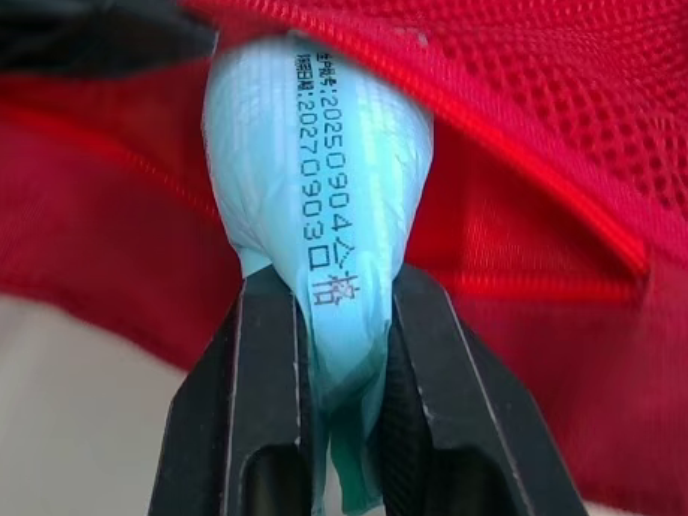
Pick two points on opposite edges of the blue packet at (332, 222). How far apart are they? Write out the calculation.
Physical span ≈ 6.8 cm
Endpoints: (304, 40), (376, 505)
Span in pixels = sqrt((376 - 304)^2 + (505 - 40)^2) = 471 px
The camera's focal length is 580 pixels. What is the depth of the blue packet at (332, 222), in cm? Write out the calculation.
Depth = focal length * physical span / span in pixels = 580 * 6.8 / 471 = 8.4 cm
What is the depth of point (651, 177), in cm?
10.3
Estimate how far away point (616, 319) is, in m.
0.10
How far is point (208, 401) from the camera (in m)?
0.06
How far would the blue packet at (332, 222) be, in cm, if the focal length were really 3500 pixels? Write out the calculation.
Depth = focal length * physical span / span in pixels = 3500 * 6.8 / 471 = 50.5 cm
